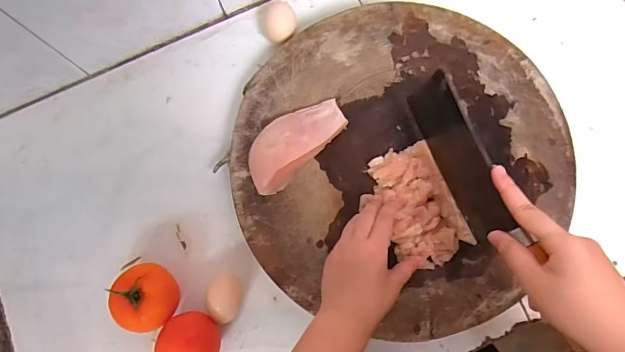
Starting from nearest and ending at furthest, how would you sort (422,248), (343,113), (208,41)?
(422,248)
(343,113)
(208,41)

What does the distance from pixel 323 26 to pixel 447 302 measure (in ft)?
1.160

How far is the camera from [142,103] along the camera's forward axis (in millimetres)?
533

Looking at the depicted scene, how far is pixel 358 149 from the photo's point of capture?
0.474 metres

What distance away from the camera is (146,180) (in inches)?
20.51

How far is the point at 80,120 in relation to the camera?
530 millimetres

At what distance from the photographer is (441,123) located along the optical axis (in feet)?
1.318

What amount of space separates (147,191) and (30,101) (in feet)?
0.648

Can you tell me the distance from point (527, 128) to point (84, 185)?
0.544 meters

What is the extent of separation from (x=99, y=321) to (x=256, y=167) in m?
0.272

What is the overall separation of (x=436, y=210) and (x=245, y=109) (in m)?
0.249

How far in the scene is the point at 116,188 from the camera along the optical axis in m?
0.517

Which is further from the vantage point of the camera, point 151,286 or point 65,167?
point 65,167

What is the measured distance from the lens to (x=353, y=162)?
1.545ft

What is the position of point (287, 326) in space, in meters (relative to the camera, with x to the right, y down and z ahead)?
(-0.030, 0.178, 0.478)

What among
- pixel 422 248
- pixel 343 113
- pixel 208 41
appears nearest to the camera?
pixel 422 248

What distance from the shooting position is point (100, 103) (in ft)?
1.749

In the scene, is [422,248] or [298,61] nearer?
[422,248]

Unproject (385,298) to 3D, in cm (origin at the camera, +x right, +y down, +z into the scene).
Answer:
(6.7, 11.3, 37.5)

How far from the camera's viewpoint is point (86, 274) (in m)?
0.496

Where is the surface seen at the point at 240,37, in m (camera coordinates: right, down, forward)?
(-0.095, -0.183, 0.535)

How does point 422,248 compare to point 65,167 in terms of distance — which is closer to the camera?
point 422,248

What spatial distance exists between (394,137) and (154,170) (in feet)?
1.004
